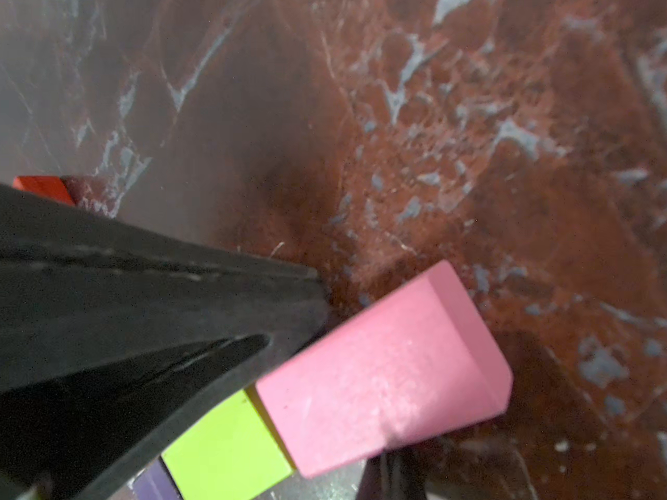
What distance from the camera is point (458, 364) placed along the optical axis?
0.067m

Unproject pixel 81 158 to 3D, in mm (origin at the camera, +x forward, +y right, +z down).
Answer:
(164, -101, -35)

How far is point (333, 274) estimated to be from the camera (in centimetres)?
9.8

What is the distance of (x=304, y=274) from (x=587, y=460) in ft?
0.245

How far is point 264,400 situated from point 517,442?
6.5 cm

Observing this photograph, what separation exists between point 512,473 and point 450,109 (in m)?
0.080

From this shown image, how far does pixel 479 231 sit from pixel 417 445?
0.185 feet

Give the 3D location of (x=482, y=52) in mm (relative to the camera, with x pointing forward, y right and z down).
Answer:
(67, 30, -37)

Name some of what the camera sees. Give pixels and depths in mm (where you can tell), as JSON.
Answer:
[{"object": "lime green block", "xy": [224, 453], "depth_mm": 116}, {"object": "red block", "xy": [42, 188]}]

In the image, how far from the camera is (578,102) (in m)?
0.059

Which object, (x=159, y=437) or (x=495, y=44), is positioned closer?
(x=495, y=44)

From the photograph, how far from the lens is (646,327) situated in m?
0.057

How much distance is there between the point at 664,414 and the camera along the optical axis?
0.057m

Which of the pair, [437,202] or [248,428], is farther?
[248,428]

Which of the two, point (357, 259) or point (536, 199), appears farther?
point (357, 259)

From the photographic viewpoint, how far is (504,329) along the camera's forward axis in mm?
73

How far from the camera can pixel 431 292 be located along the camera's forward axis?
0.068 metres

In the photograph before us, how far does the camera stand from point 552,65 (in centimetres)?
6.0
